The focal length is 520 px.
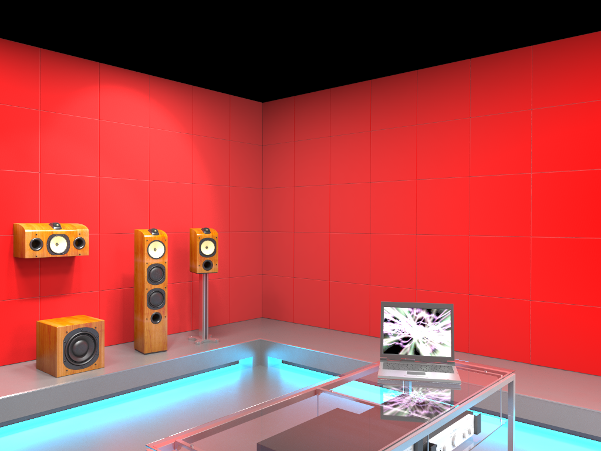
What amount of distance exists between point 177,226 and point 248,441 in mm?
3807

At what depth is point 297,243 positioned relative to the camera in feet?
18.7

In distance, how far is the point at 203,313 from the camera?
4807 mm

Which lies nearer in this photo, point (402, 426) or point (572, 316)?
point (402, 426)

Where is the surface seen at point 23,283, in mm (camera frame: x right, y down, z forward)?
(-2179, 459, 4089)

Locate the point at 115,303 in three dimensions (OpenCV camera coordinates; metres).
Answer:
(-1.66, 0.70, 4.68)

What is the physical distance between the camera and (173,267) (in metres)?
5.14

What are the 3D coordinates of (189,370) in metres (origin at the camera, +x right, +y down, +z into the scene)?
(-0.92, 1.20, 4.33)

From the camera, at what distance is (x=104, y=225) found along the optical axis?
460 cm

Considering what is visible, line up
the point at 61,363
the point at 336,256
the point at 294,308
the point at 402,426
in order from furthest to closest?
the point at 294,308
the point at 336,256
the point at 61,363
the point at 402,426

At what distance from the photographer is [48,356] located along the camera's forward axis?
12.4 ft

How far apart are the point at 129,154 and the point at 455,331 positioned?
3.31 m

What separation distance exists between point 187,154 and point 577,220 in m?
3.56

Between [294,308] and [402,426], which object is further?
[294,308]

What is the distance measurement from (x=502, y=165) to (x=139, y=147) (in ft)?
10.5

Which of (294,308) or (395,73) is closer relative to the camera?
(395,73)

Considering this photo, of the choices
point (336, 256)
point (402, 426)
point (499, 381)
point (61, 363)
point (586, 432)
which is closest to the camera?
point (402, 426)

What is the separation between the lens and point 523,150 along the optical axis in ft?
13.5

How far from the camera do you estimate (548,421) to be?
325 centimetres

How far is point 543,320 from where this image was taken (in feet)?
13.2

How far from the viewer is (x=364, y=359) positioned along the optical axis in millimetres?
4227

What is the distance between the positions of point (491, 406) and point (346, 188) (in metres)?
2.52

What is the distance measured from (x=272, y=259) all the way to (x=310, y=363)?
168cm
